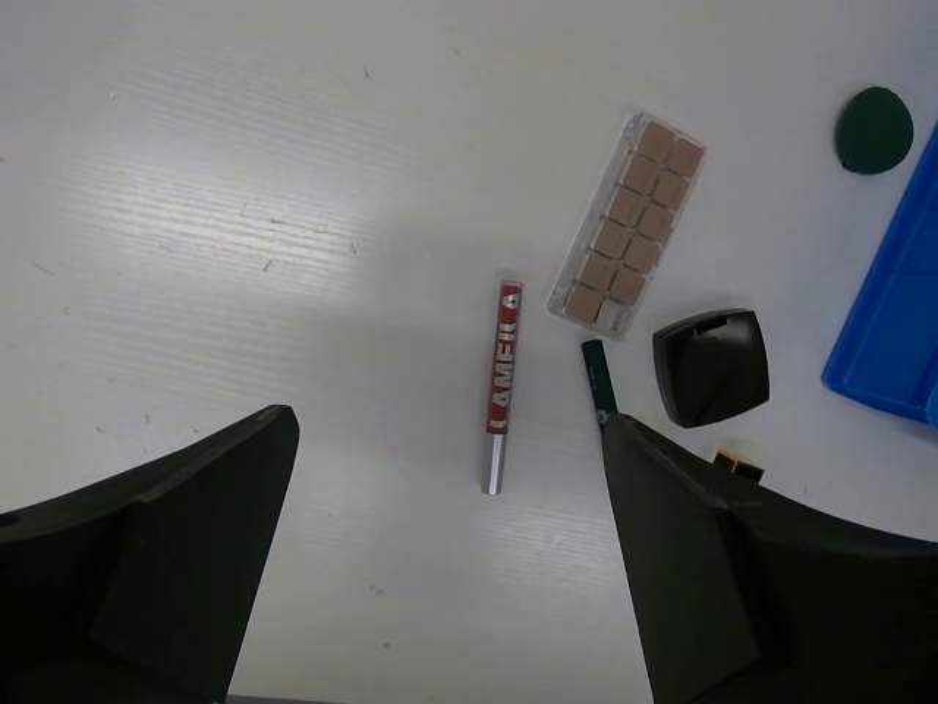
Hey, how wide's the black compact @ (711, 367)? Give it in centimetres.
About 7.0cm.
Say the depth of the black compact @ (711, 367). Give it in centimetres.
Approximately 35.8cm.
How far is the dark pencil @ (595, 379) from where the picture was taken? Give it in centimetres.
The camera is 35.8cm from the dark pencil @ (595, 379).
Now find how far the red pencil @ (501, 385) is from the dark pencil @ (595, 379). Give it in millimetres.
It comes to 60mm.
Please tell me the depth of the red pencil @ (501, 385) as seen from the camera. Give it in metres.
Estimated at 0.346m.
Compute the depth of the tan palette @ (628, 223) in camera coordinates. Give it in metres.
Looks like 0.342m.
